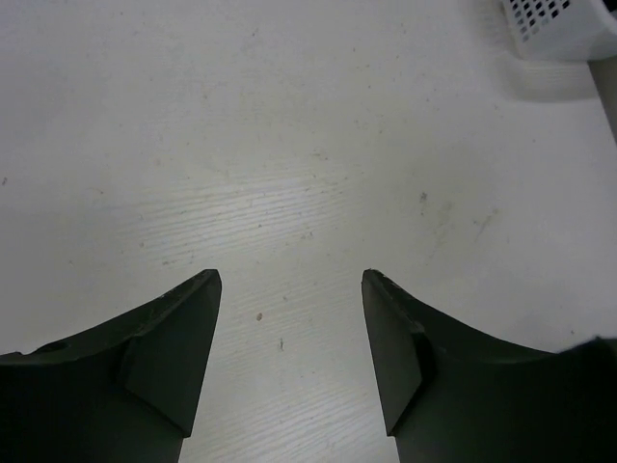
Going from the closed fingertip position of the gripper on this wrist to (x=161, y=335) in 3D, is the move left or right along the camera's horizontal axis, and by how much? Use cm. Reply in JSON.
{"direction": "left", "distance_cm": 2.9}

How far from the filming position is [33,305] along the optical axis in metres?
0.23

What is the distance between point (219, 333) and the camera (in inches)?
10.62

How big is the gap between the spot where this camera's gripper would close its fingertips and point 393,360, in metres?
0.06

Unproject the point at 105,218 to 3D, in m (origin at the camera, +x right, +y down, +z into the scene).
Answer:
(-0.133, -0.012, 0.253)

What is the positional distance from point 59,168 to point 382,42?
1.048 ft

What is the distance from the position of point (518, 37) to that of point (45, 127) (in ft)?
1.71

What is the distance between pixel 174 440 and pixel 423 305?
0.250 ft

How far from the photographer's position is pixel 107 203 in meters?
0.26

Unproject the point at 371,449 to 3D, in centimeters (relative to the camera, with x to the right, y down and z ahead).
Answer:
(5.7, 17.2, 30.1)

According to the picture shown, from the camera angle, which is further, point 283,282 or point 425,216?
point 425,216

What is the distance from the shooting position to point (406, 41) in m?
0.40

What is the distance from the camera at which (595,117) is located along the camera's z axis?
0.52 meters

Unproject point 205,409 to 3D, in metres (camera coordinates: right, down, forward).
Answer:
(-0.066, 0.119, 0.257)

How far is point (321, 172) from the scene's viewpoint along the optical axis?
1.073 ft

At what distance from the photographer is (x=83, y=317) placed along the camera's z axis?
0.780ft

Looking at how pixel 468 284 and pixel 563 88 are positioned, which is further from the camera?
pixel 563 88

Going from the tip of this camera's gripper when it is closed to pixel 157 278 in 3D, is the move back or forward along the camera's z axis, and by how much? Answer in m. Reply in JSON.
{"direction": "forward", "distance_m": 0.110}

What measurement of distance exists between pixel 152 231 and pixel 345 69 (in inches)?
9.23

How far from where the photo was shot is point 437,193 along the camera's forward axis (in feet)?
1.24

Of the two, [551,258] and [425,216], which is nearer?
[425,216]

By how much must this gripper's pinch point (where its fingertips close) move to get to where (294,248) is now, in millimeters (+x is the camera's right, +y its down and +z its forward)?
(-1, -7, 155)

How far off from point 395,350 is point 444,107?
1.223 ft

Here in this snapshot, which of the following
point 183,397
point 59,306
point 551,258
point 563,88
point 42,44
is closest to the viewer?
point 183,397

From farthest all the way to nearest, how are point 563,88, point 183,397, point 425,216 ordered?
point 563,88 > point 425,216 > point 183,397

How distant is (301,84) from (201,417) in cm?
28.0

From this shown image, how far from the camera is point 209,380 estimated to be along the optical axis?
0.858 feet
